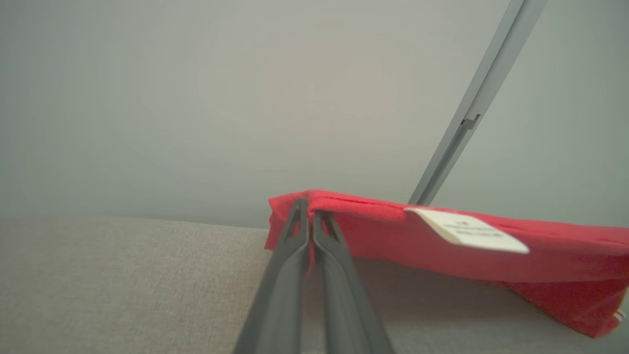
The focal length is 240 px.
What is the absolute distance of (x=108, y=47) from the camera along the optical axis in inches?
13.04

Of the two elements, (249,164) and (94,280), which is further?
(249,164)

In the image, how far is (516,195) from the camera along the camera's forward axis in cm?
62.4

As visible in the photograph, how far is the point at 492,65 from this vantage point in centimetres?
44.4

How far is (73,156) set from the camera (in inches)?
15.65

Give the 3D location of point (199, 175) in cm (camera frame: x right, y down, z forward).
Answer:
(-21.8, -2.4, 45.6)

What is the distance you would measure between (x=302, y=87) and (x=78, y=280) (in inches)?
14.65

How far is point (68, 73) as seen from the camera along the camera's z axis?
336 mm

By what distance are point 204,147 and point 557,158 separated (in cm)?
81.3

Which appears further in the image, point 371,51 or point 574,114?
point 574,114

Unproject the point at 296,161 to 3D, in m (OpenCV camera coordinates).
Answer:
(-0.036, -0.053, 0.475)

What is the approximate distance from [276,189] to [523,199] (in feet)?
2.144

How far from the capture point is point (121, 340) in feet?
0.544

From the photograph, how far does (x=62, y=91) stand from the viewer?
1.138 feet

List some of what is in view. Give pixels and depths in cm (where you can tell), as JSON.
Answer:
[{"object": "slanted grey metal post", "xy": [471, 113], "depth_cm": 49.0}, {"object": "white label", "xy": [467, 231]}, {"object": "plain pale wall", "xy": [197, 98], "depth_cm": 38.8}]

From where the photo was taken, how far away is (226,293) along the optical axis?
214mm

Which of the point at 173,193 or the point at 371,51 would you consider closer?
the point at 371,51

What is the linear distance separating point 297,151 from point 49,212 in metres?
0.490
